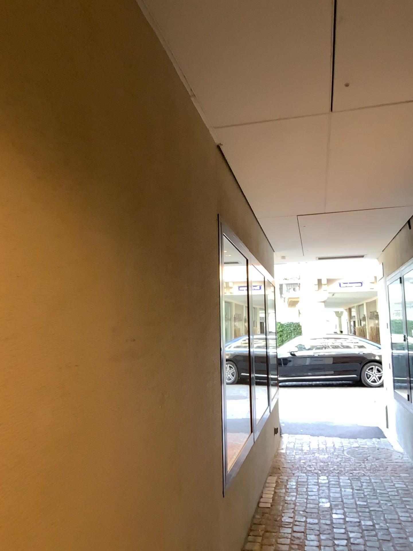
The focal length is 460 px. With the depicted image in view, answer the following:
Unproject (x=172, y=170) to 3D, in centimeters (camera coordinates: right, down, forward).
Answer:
(-15, -43, 191)

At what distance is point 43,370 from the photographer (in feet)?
3.18

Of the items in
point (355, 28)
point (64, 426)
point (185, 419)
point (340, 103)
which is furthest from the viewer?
point (340, 103)

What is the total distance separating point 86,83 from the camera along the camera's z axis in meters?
1.22

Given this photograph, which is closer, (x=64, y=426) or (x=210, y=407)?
(x=64, y=426)

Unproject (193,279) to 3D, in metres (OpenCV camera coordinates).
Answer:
(-0.06, 0.03, 2.18)

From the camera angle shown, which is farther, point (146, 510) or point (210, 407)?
point (210, 407)

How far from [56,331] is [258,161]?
2.31 m

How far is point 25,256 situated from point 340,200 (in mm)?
3479

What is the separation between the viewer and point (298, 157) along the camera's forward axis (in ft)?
9.76

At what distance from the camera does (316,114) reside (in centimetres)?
240

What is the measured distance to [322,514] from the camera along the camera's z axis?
146 inches

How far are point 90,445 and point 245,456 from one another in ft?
8.42

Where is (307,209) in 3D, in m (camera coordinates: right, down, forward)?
(0.94, -0.61, 4.33)

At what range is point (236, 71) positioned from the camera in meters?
1.99

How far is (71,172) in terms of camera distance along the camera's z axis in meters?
1.12

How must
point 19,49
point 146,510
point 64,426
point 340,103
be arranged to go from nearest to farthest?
1. point 19,49
2. point 64,426
3. point 146,510
4. point 340,103

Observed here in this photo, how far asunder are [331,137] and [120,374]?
1982 mm

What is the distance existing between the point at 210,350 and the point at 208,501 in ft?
2.38

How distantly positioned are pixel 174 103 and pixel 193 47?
24 centimetres

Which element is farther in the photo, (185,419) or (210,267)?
(210,267)

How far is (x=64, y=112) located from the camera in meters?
1.10

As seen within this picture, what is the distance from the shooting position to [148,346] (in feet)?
5.14
